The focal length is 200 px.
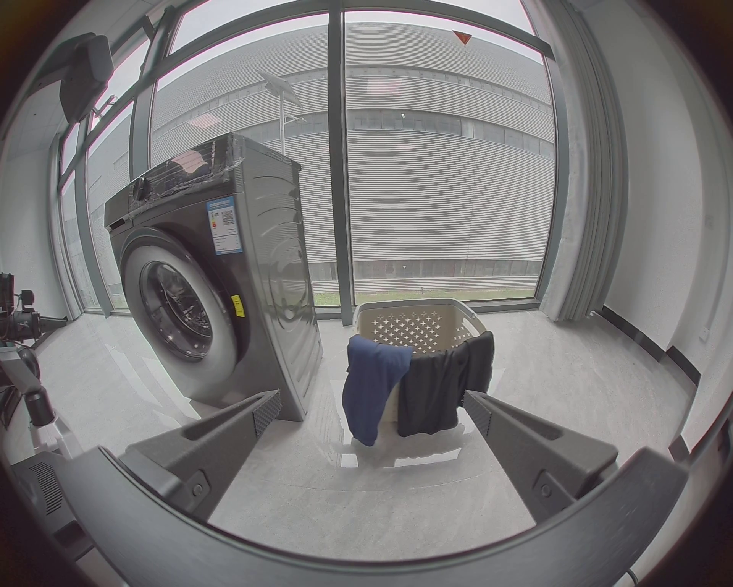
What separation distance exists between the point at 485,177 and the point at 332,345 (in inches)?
51.38

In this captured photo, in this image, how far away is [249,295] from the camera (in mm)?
389

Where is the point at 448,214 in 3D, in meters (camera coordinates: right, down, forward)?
(0.478, -0.463, 1.068)

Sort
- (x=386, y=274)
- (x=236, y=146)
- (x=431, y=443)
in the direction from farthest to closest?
(x=386, y=274)
(x=431, y=443)
(x=236, y=146)

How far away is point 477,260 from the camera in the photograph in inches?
46.82

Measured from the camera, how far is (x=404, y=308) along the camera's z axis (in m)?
0.69

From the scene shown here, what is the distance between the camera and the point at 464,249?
3.798 ft

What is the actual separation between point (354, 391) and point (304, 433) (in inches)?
12.23

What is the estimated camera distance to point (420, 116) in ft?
2.73

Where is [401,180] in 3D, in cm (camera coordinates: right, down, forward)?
(18.8, -61.8, 99.0)

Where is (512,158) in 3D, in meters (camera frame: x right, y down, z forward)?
(0.902, -0.834, 0.903)

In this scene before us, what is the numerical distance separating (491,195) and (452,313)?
0.87 m

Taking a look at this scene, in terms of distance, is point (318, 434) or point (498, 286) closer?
point (318, 434)

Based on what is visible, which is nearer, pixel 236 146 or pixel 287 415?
pixel 236 146

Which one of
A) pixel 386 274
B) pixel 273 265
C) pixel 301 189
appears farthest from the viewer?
pixel 386 274

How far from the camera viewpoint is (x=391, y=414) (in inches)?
22.14

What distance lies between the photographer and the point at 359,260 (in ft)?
3.87

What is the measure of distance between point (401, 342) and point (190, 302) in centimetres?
75.7

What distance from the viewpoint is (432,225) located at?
43.19 inches

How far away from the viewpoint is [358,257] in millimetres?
1172

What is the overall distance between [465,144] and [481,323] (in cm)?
102.1

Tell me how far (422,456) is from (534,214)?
1.53 metres

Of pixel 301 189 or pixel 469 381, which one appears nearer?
pixel 469 381
